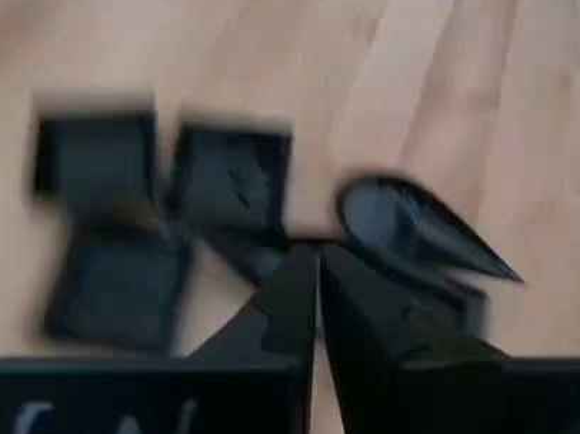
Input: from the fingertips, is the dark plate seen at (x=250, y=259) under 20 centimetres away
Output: Yes.
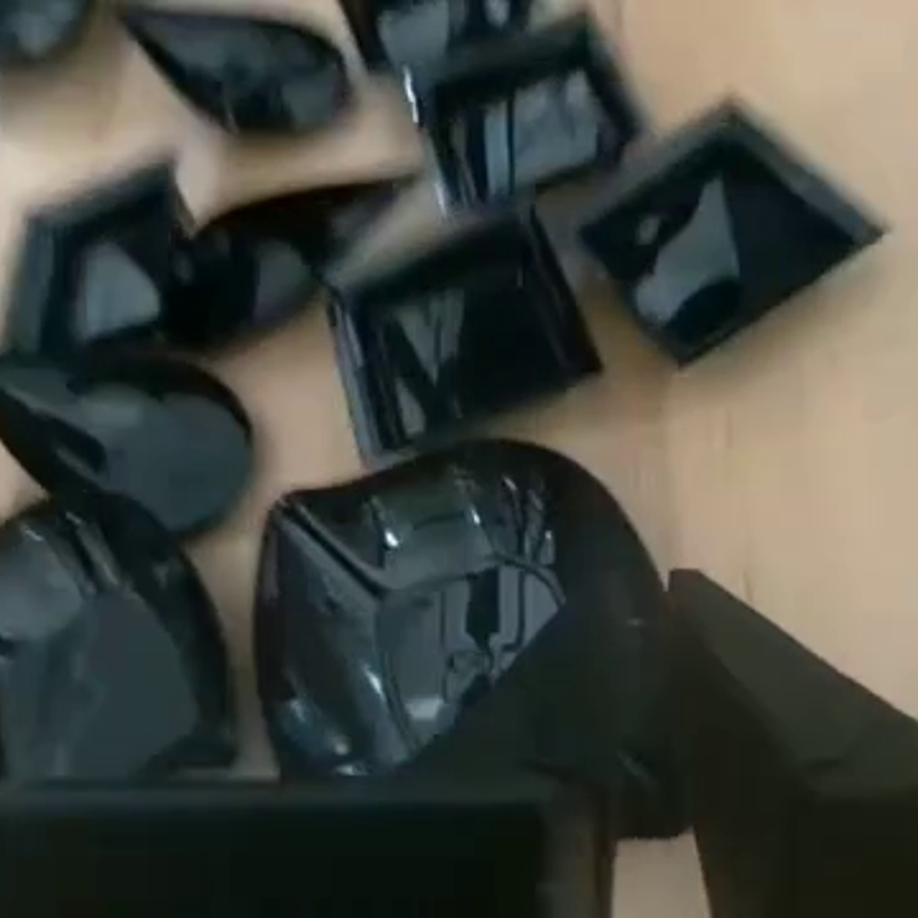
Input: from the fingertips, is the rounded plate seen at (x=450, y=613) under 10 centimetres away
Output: Yes.
